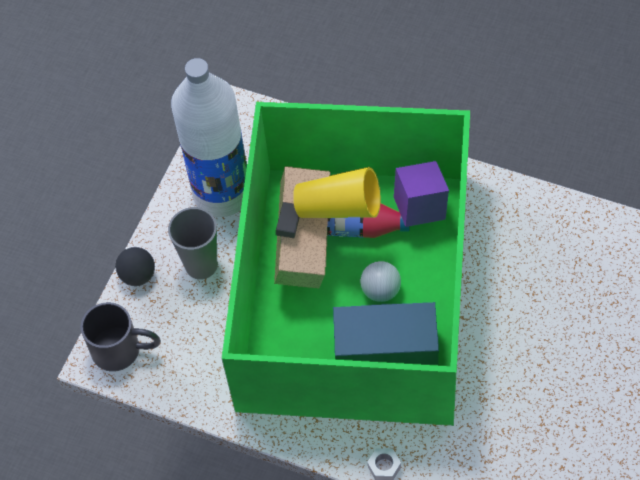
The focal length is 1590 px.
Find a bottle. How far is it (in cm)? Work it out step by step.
Position in the image: (210, 139)
Opposite edges: (180, 143), (241, 131)
Size in the image = sqrt((241 - 180)^2 + (143 - 131)^2) = 62 px
True size ≈ 8.5 cm
Depth = focal length * true size / size in the image = 1590 * 8.5 / 62 = 218.0 cm
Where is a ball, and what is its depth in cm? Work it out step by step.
Position in the image: (380, 281)
Opposite edges: (361, 281), (400, 281)
Size in the image = 400 - 361 = 39 px
True size ≈ 5.4 cm
Depth = focal length * true size / size in the image = 1590 * 5.4 / 39 = 220.2 cm
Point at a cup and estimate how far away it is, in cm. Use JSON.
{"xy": [195, 241], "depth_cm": 228.2}
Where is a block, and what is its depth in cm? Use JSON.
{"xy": [287, 221], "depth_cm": 217.2}
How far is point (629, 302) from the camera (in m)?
2.228
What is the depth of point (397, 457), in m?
2.109
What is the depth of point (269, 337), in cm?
222.8
